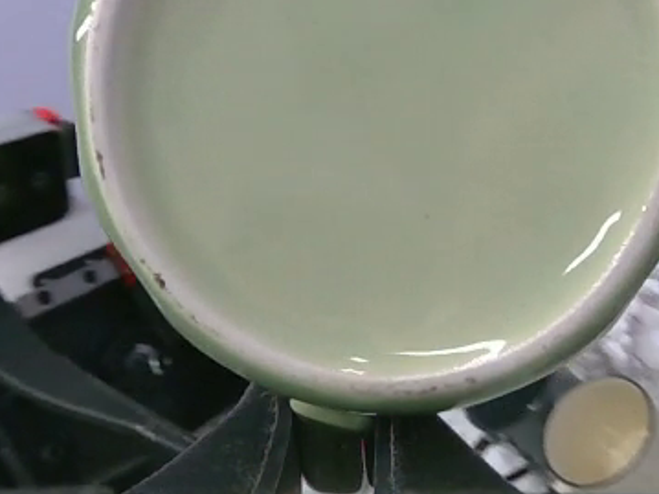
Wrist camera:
(1) Estimate the distance between the camera and the surface at (267, 171). Answer in a sentence.
Solution: In this image, the depth of the surface at (267, 171) is roughly 8.7 centimetres.
(2) Taking 5 centimetres as the threshold, is the surface at (208, 22) beyond it from the camera? (yes/no)
Solution: yes
(3) depth from camera for the surface at (399, 81)
Answer in a sentence.
Solution: The image puts the surface at (399, 81) at a depth of 8.3 centimetres.
(4) How far is the surface at (79, 430) beyond the surface at (590, 26) as seen from the camera? Answer in a sentence.
Solution: The depth of the surface at (79, 430) exceeds that of the surface at (590, 26) by 14.7 centimetres.
